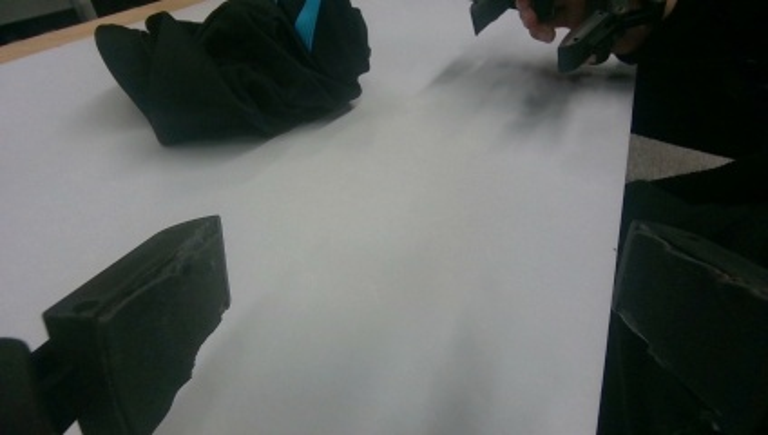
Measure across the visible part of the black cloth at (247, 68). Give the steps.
Physical size ≈ 16.8 cm
Edge pixels: (117, 78), (368, 59)
Size in pixels = √((368 - 117)² + (78 - 59)²) = 252 px
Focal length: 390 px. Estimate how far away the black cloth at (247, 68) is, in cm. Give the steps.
Distance = focal length · physical size / size in pixels = 390 · 16.8 / 252 = 26.0 cm
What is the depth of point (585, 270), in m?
0.214
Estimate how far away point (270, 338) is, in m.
0.174
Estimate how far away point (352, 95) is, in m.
0.300
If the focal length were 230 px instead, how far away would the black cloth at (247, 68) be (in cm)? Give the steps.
Distance = focal length · physical size / size in pixels = 230 · 16.8 / 252 = 15.3 cm
